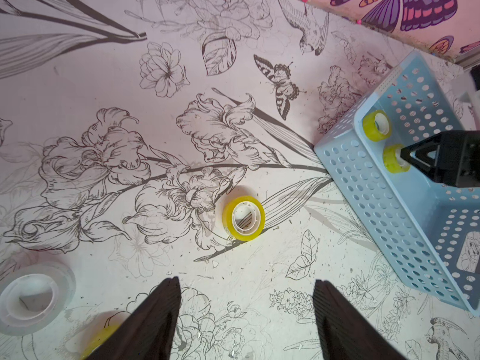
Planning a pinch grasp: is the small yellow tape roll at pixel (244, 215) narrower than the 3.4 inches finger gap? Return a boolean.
true
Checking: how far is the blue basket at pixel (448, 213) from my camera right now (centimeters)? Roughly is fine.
36 centimeters
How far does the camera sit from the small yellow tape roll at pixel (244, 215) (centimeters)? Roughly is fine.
25 centimeters
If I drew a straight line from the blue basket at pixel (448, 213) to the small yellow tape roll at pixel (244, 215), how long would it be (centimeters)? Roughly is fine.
39 centimeters
